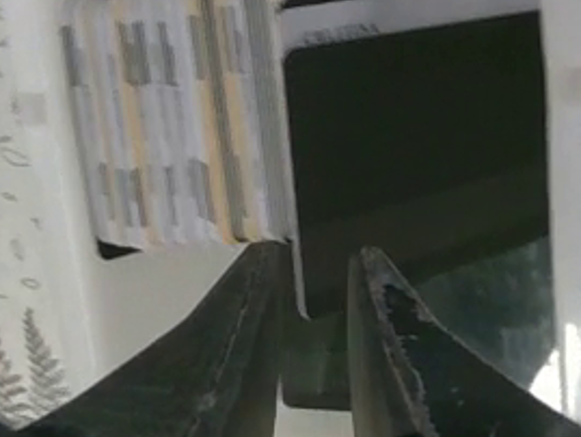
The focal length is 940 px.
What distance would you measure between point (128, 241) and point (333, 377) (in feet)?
0.31

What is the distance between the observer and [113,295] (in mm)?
208

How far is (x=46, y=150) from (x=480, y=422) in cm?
14.1

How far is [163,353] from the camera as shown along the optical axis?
99 millimetres

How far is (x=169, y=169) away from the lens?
0.19 metres

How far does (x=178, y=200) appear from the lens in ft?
0.64

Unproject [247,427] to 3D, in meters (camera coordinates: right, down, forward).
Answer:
(-0.004, 0.020, 0.090)

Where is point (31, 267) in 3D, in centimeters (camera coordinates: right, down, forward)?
(-8.6, 1.6, 31.4)

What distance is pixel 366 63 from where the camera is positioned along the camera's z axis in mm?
177

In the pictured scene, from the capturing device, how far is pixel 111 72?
0.626 ft

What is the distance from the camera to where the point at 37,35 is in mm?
191

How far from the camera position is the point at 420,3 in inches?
6.81

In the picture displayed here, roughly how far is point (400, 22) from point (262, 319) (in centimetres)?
8.4

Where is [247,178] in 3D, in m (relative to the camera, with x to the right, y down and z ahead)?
(-0.008, -0.008, 0.187)

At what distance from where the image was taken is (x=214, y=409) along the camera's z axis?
0.08m
